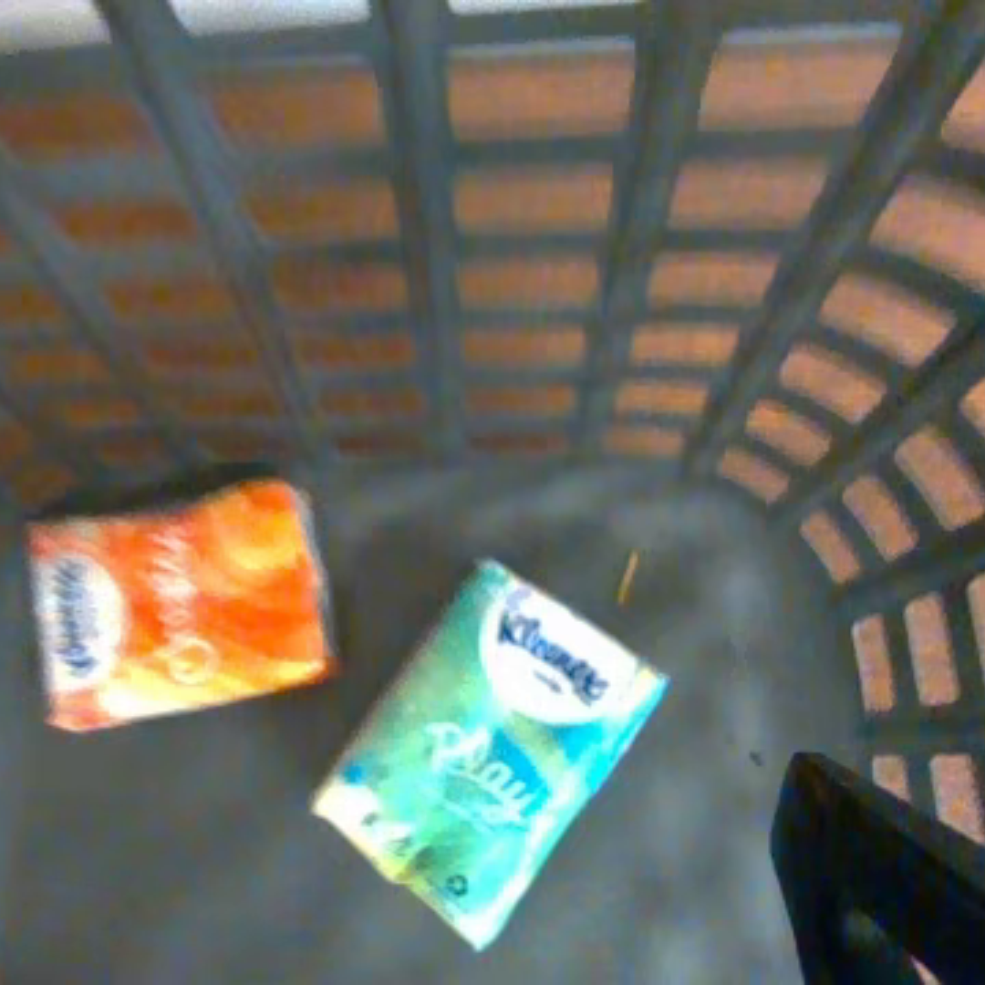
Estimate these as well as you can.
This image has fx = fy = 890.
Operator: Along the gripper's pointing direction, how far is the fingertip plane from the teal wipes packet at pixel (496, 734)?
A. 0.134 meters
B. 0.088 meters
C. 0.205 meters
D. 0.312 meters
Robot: B
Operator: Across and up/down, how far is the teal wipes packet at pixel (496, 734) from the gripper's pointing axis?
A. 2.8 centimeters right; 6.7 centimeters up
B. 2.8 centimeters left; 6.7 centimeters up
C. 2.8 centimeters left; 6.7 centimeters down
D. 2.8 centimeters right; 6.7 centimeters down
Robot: D
